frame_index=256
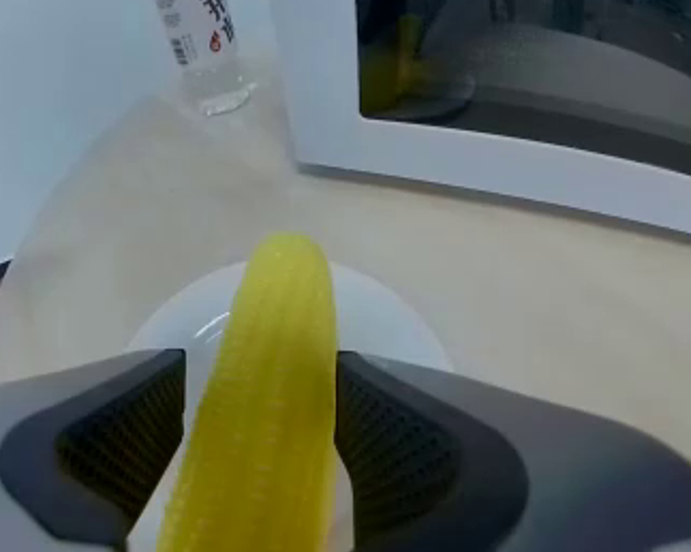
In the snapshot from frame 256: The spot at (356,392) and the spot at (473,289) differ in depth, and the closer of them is the spot at (356,392).
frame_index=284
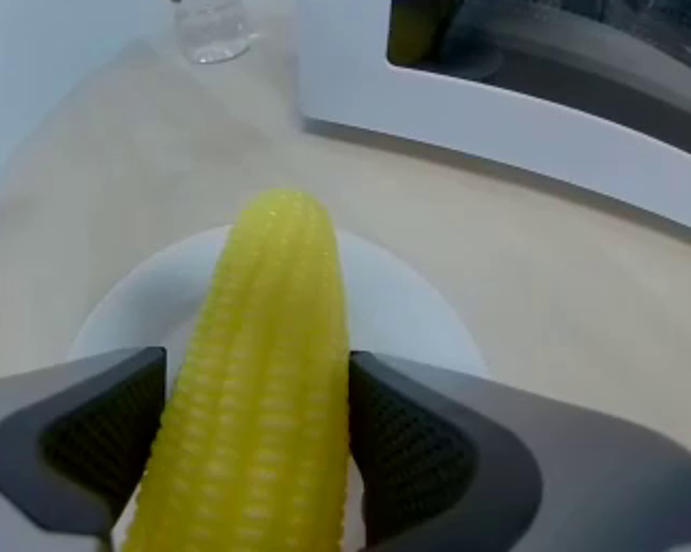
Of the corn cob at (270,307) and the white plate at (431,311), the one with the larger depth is the white plate.
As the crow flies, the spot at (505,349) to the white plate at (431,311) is 3.6cm.
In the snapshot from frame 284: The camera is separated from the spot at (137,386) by 7.2cm.
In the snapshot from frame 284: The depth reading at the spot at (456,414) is 6.9cm.
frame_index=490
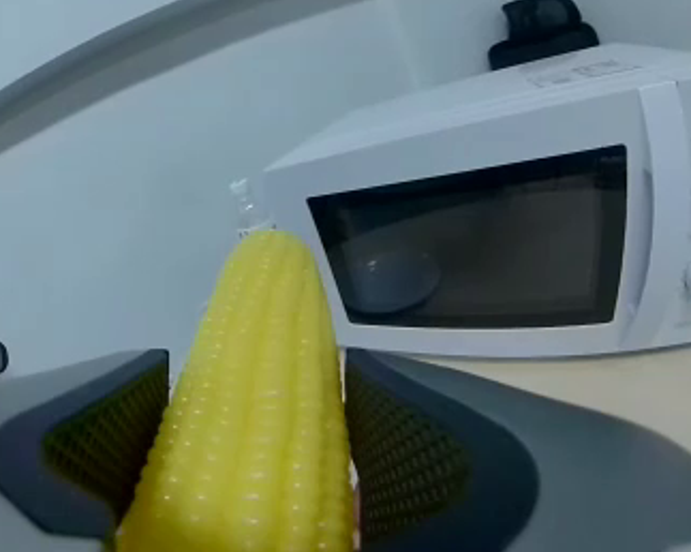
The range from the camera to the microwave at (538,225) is 25.7cm.
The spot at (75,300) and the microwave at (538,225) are 147.9cm apart.
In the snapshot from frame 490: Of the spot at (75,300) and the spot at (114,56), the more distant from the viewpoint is the spot at (75,300).
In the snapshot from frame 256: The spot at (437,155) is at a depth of 17.8cm.
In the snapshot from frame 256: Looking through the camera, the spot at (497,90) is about 14.1cm away.
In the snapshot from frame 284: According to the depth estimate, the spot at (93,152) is 16.4cm from the camera.
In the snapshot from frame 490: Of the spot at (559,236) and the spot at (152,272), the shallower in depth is the spot at (559,236).
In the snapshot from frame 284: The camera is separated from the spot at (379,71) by 13.2cm.
